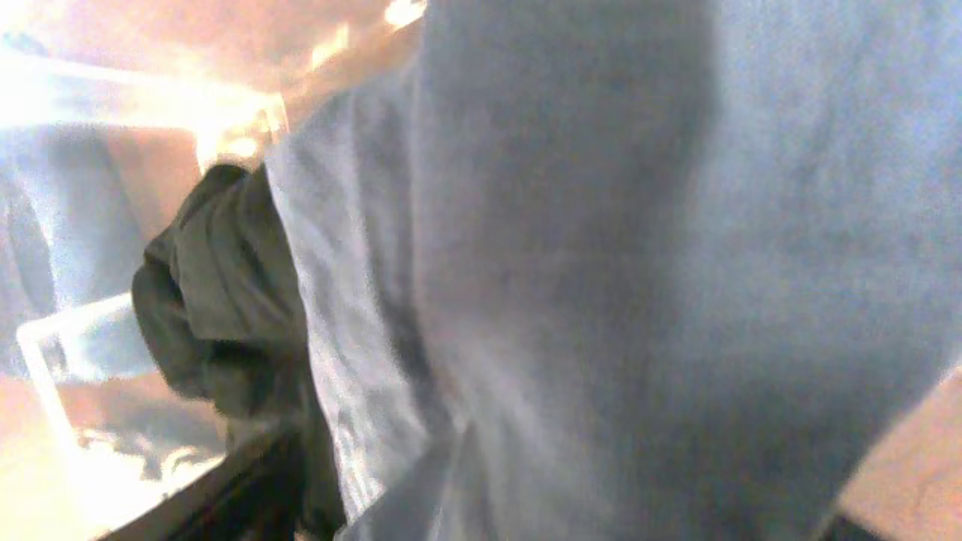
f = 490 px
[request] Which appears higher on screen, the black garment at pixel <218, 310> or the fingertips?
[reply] The black garment at pixel <218, 310> is higher in the picture.
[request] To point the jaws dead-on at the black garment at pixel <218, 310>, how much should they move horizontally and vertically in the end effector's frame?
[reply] It's 10.5 cm to the left and 2.6 cm down.
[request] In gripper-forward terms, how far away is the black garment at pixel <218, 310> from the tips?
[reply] Around 9.9 cm to go.
